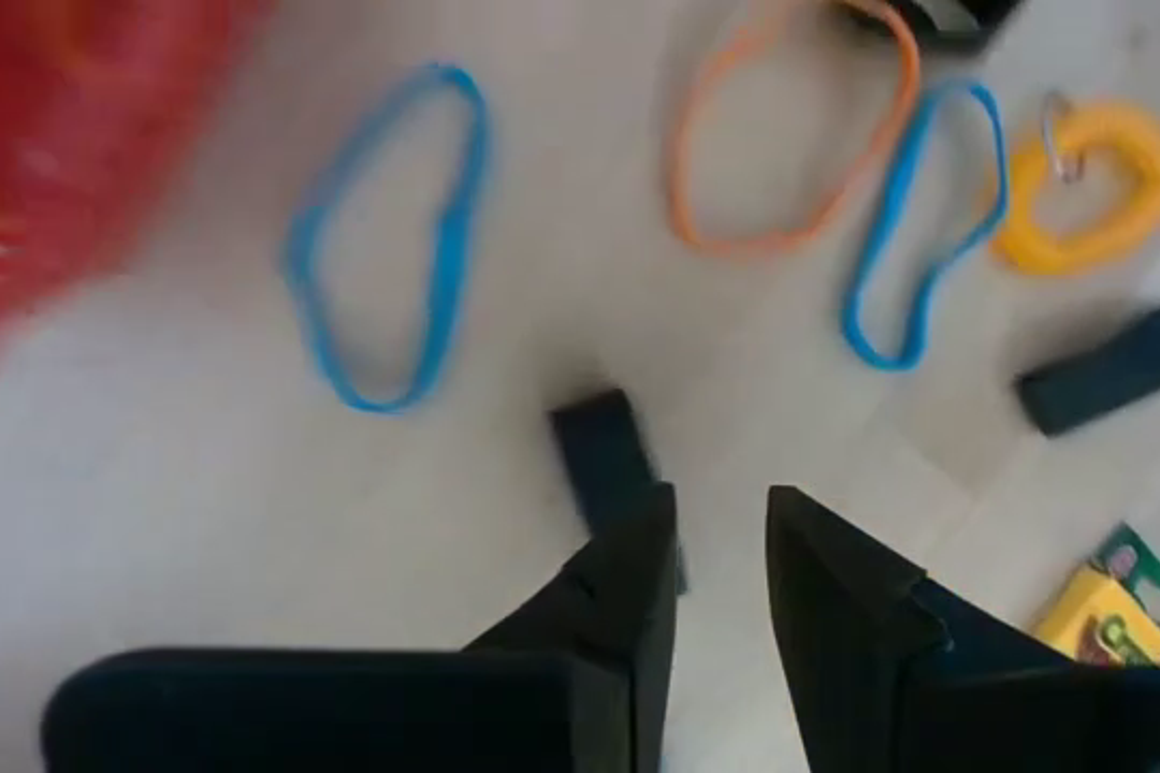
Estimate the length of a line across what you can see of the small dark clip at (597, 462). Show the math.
Real size ≈ 1.9 cm
Endpoints: (566, 473), (643, 447)
Size in the image = √((643 - 566)² + (473 - 447)²) = 81 px
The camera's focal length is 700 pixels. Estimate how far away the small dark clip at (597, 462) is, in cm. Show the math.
Depth = focal length × real size / size in the image = 700 × 1.9 / 81 = 16.4 cm
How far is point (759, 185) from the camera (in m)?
0.170
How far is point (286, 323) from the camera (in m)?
0.150
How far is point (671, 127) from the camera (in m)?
0.162
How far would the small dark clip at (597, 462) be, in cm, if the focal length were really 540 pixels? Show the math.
Depth = focal length × real size / size in the image = 540 × 1.9 / 81 = 12.7 cm
